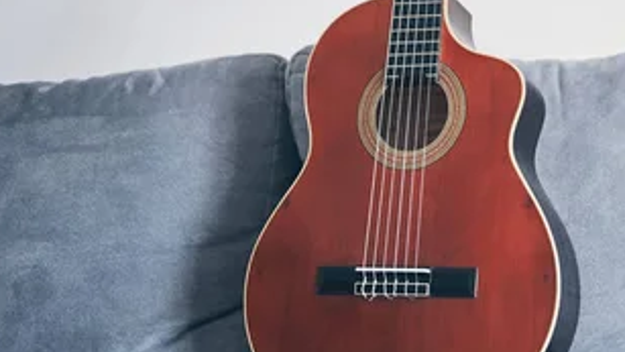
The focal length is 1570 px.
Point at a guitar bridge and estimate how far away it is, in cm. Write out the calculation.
Position in the image: (395, 281)
Edges: (316, 281), (475, 281)
Apparent size = 475 - 316 = 159 px
Physical size: about 19.1 cm
Depth = focal length * physical size / apparent size = 1570 * 19.1 / 159 = 188.6 cm
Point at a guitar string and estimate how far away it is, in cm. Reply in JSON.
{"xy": [412, 49], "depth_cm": 200.2}
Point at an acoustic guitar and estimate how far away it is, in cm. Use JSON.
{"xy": [416, 186], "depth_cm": 193.8}
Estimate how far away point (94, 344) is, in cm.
203.4
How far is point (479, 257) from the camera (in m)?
1.878
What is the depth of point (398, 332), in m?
1.874
